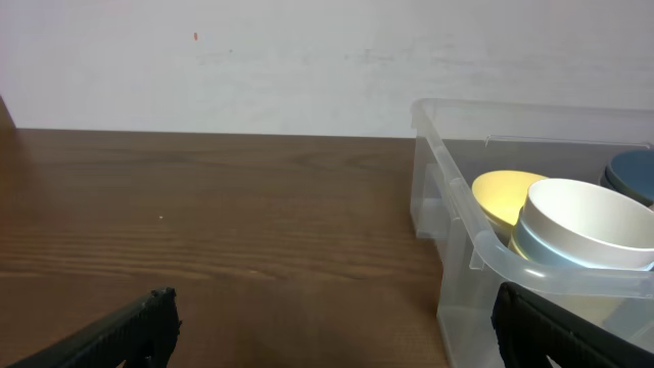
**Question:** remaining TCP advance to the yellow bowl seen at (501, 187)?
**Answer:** 258 mm

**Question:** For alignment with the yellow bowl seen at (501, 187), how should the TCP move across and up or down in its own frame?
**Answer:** right: 191 mm and down: 92 mm

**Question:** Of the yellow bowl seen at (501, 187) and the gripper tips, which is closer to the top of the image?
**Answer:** the yellow bowl seen at (501, 187)

